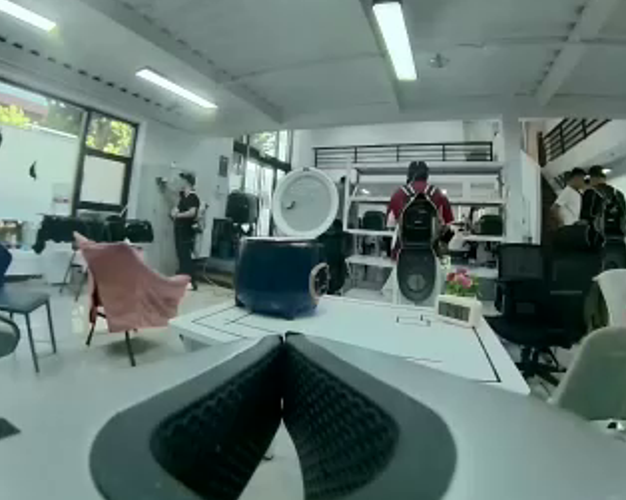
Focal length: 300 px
Between the rice cooker at x=280, y=275 and pixel x=126, y=297, the more distant from the lens is pixel x=126, y=297.
Between pixel x=246, y=16 and pixel x=333, y=186, the more distant from the lens is pixel x=246, y=16.
Between pixel x=100, y=347 and pixel x=325, y=220, the more distant from the lens is pixel x=100, y=347.
